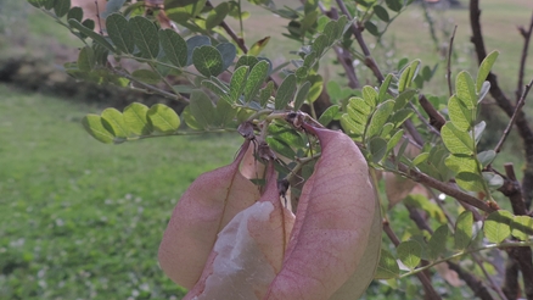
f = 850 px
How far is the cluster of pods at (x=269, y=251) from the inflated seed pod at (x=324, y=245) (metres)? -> 0.018 metres
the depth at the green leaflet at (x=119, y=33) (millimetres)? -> 272 millimetres
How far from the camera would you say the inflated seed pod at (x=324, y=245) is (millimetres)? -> 219 millimetres
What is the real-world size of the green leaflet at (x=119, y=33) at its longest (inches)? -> 0.5 inches
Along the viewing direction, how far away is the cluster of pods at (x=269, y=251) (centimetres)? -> 22.8 centimetres
